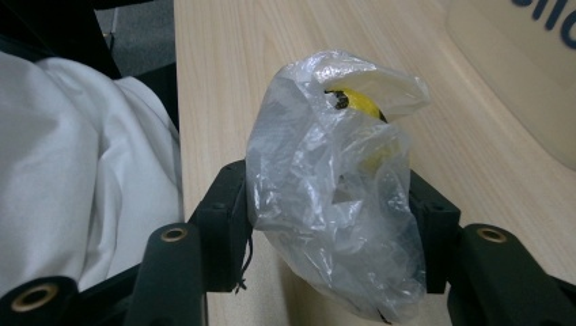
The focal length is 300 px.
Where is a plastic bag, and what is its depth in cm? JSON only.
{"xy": [329, 171], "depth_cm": 7.4}
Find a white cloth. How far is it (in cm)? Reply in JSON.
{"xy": [90, 188], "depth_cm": 17.7}
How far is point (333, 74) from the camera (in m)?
0.09
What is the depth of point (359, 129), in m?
0.08
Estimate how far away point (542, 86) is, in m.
0.14
